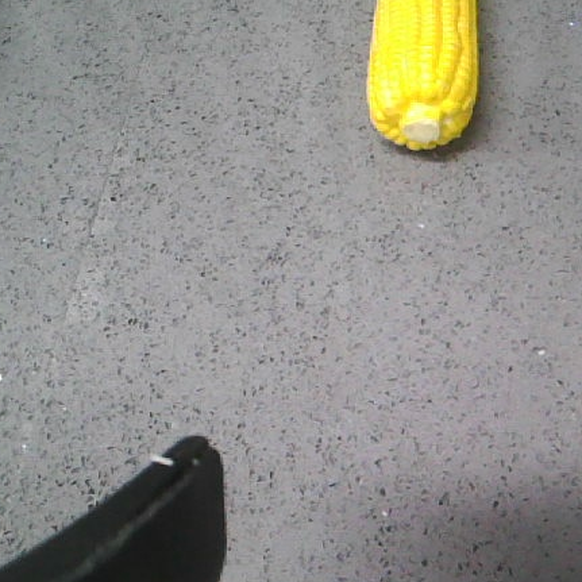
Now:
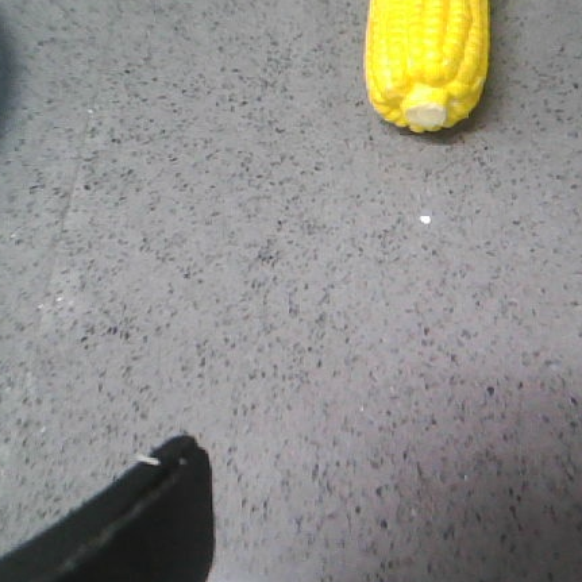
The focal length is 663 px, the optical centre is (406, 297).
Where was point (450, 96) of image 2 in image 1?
[443, 114]
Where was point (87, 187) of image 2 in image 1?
[113, 198]
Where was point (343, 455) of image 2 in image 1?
[345, 431]
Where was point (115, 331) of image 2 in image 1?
[135, 322]
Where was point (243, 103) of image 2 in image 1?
[257, 127]
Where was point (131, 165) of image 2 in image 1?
[154, 180]
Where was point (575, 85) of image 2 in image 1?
[557, 112]
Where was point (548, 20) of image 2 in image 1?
[531, 59]
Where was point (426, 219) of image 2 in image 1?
[422, 225]
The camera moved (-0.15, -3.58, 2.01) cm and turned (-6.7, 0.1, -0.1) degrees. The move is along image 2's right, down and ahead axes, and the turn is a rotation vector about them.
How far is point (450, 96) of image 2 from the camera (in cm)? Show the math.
Same point in image 1: (443, 114)
Lens distortion: small
Corrected for the turn = (443, 114) rotated by (6.7, -0.1, 0.1) degrees = (444, 27)
Parallax in y = 27 - 96 = -69 px
Pixels from centre = 27 - 297 = -270 px
Depth = (focal length · move down - pixels from centre · move ahead) / parallax = (663 · (-3.58) - (-270) · 2.01) / (-69) = (-2373.54 - (-542.7)) / (-69) = -1830.84 / (-69) = 26.5 cm
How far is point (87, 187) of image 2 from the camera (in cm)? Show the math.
Same point in image 1: (113, 198)
Lens distortion: small
Corrected for the turn = (113, 198) rotated by (6.7, -0.1, 0.1) degrees = (105, 116)
Parallax in y = 116 - 187 = -71 px
Pixels from centre = 116 - 297 = -181 px
Depth = (focal length · move down - pixels from centre · move ahead) / parallax = (663 · (-3.58) - (-181) · 2.01) / (-71) = (-2373.54 - (-363.81)) / (-71) = -2009.73 / (-71) = 28.3 cm
